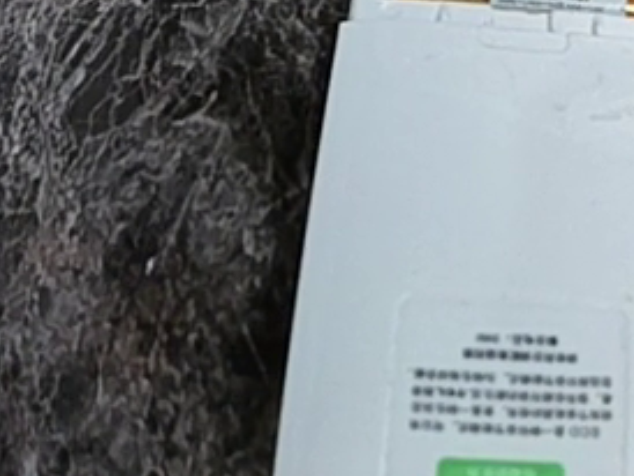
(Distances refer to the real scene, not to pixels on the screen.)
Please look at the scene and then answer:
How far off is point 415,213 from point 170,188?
0.148 ft

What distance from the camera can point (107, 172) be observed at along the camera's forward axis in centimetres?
12.9

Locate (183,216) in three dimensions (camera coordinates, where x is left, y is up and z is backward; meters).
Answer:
(0.021, 0.003, -0.124)

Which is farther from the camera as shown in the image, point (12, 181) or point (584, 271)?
point (12, 181)

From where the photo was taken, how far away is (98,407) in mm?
114

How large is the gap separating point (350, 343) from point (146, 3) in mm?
82

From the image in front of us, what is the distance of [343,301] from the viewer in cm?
9.7

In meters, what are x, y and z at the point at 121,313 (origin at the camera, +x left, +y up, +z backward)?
(0.030, -0.011, -0.119)

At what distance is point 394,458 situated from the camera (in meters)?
0.09

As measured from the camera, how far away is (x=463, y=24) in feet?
0.36

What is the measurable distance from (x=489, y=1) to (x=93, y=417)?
0.09 m

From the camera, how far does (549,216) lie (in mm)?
97

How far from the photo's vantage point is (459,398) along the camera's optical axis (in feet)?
0.30

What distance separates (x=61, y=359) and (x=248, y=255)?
34 millimetres

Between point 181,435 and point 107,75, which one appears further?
point 107,75

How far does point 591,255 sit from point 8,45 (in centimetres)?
11.3

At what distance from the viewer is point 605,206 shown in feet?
0.32

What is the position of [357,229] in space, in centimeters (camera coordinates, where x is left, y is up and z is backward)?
(-0.5, 0.1, -10.0)

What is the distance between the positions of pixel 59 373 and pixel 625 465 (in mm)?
82

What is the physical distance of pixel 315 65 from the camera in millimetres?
131

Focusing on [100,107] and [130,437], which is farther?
[100,107]
